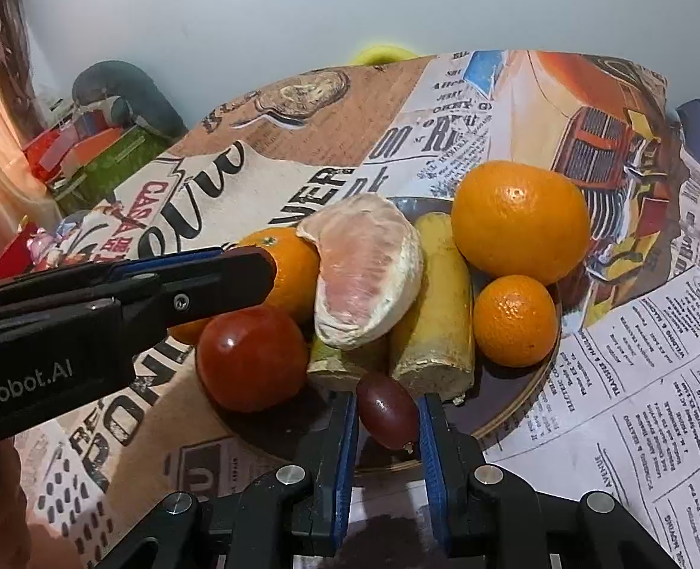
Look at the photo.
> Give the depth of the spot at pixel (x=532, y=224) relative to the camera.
13.3 centimeters
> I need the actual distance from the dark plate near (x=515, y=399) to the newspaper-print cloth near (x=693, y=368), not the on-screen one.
9.5 centimeters
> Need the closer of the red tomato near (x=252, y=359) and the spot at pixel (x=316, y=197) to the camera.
The red tomato near (x=252, y=359)
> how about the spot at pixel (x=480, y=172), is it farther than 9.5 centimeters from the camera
Yes
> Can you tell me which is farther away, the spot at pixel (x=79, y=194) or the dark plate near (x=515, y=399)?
The spot at pixel (x=79, y=194)
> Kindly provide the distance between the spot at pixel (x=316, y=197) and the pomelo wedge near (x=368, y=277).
20.0 centimeters
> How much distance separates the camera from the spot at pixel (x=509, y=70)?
34.6 centimeters
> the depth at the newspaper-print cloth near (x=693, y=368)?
11.0 centimeters
